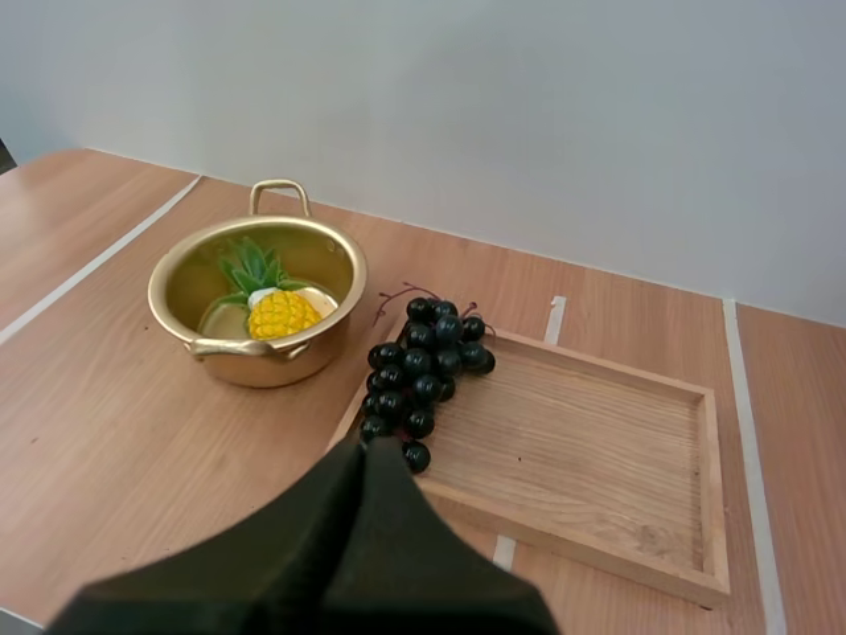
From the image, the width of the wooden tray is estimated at 20.1 cm.
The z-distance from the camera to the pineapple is 39.3 cm.
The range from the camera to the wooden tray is 37.5 cm.
